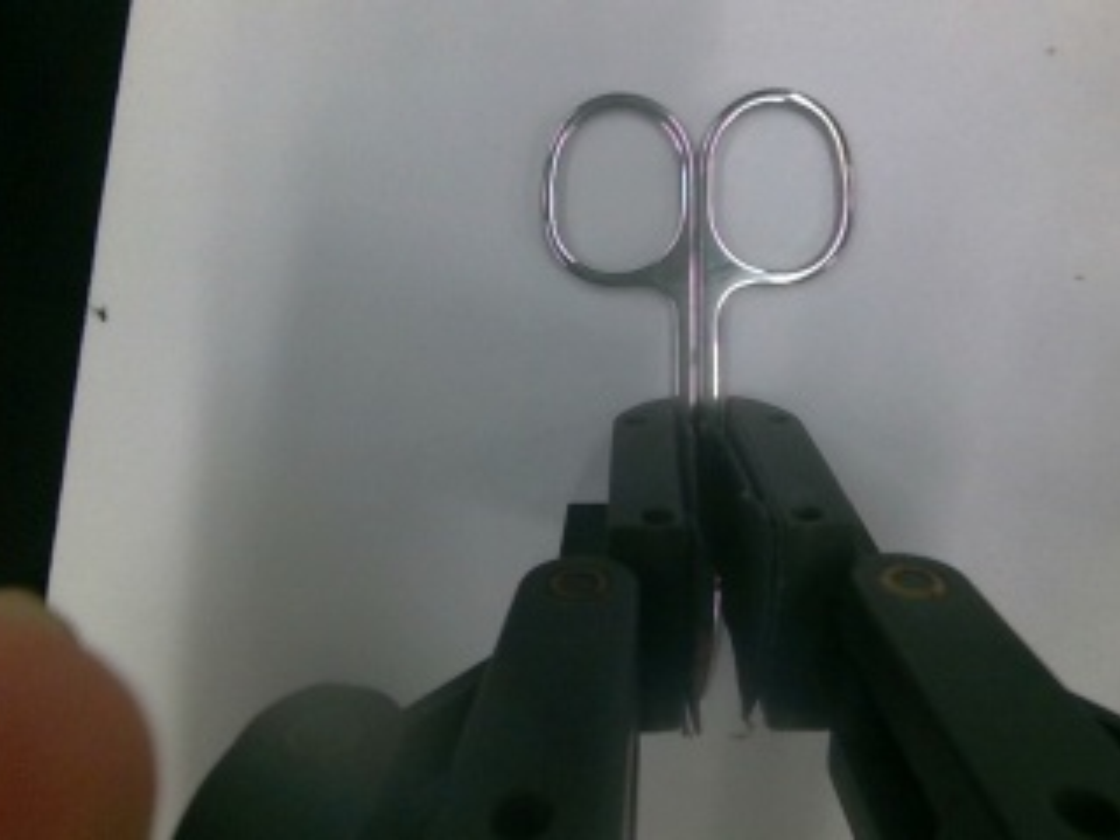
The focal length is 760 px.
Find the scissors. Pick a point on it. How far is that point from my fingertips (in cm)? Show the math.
Where the fingertips would meet: at (696, 463), depth ≈ 11.2 cm
Scissors: at (694, 271), depth ≈ 10.6 cm
Ahead = object depth − fingertip depth = 10.6 − 11.2 = -0.6 cm
Right of the fingertips ≈ -0.1 cm
Down from the fingertips ≈ -2.7 cm
Total distance = √(ahead² + right² + down²) = √((-0.6)² + (-0.1)² + (-2.7)²) = 2.8 cm
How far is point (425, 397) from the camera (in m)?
0.110
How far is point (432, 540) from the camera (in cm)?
11.3
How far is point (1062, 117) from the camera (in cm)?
10.1
